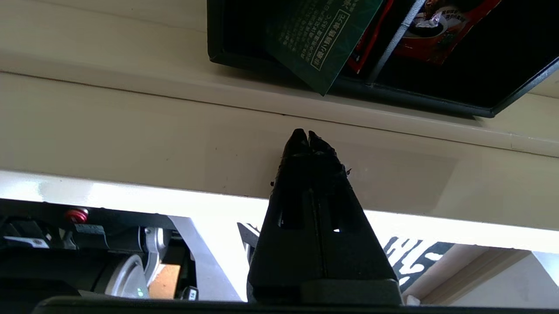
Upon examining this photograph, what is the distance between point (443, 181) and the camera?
0.517 feet

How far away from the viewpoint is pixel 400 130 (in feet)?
0.569

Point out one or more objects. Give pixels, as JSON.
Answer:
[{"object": "box", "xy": [436, 82]}]

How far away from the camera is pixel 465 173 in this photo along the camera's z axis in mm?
164
